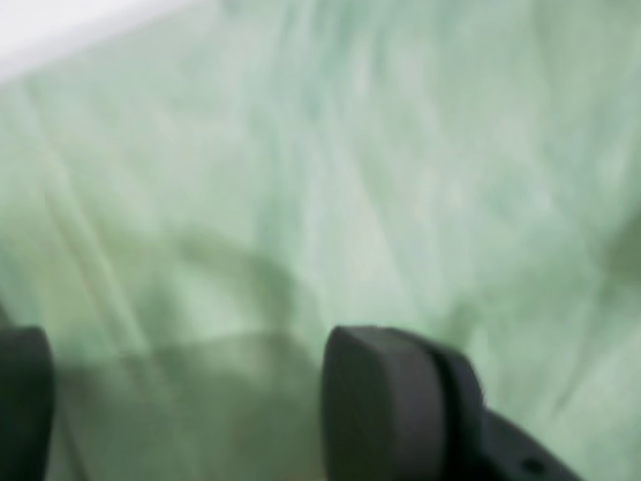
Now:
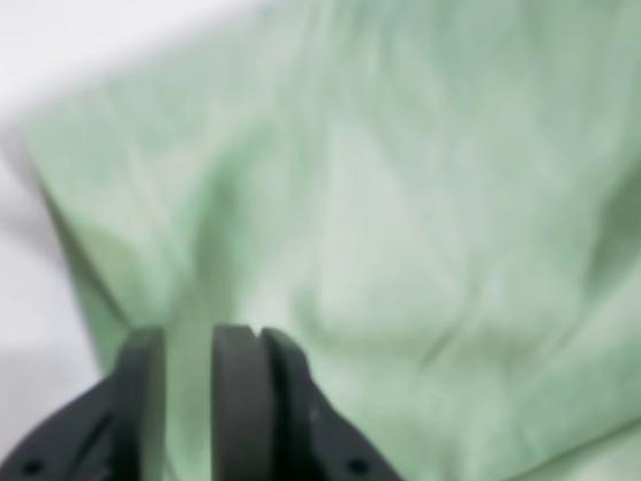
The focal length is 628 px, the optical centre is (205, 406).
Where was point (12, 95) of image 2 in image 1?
out of view
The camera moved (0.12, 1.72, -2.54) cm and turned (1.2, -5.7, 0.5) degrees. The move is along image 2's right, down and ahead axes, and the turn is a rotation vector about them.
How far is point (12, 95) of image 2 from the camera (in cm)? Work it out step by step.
Match in image 1: out of view, so can't triangulate
Depth by eye ≈ 13.7 cm
